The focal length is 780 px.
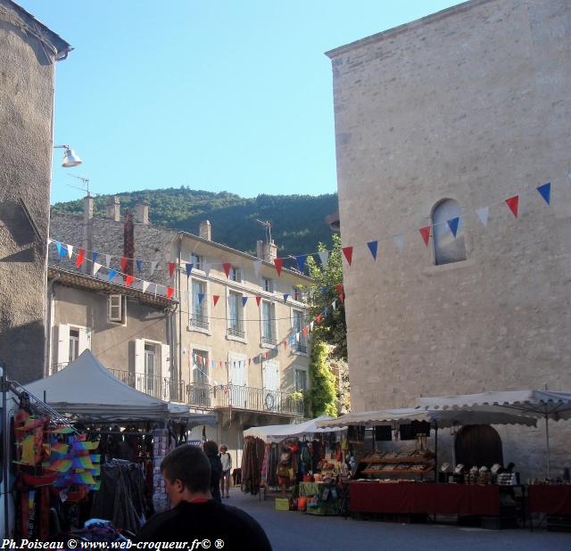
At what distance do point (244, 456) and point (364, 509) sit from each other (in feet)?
24.8

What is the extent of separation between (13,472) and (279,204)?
56565 millimetres

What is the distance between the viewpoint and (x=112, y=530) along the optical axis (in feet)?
16.9

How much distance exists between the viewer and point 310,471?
56.3ft

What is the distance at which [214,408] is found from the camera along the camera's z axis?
25781mm

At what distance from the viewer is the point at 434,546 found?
9266 mm

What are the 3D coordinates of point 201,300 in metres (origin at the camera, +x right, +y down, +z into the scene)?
(-2.78, 0.84, 25.84)

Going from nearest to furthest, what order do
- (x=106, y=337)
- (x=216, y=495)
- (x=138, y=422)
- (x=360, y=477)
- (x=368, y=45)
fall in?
(x=216, y=495)
(x=138, y=422)
(x=360, y=477)
(x=368, y=45)
(x=106, y=337)

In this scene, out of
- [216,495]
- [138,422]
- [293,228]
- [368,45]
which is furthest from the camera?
[293,228]

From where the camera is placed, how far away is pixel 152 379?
2323cm

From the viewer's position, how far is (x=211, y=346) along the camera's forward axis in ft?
85.7

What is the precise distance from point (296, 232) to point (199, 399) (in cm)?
2895

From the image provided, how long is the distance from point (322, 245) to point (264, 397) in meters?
7.37

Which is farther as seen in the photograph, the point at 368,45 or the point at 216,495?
the point at 368,45

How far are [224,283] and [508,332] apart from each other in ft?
45.8

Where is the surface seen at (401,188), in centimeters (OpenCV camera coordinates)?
(247, -184, 1659)

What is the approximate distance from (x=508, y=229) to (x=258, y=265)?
5.09m

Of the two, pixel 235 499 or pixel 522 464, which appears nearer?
pixel 522 464

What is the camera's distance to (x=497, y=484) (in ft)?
37.7

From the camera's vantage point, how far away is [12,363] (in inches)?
523

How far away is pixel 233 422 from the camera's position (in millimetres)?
27000

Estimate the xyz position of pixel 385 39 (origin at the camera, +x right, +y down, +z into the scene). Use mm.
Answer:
(2230, -5244, 17406)

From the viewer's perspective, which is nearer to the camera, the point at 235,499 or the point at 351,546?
the point at 351,546
